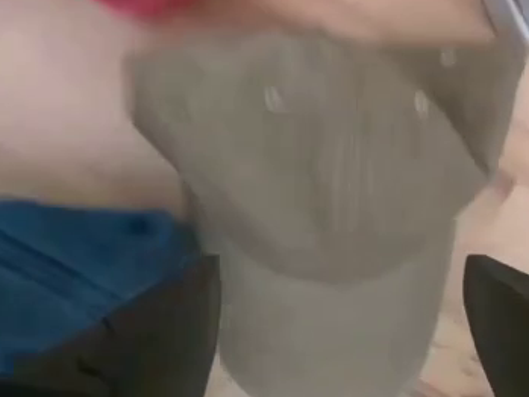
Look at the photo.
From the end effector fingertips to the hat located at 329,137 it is 0.10 m.
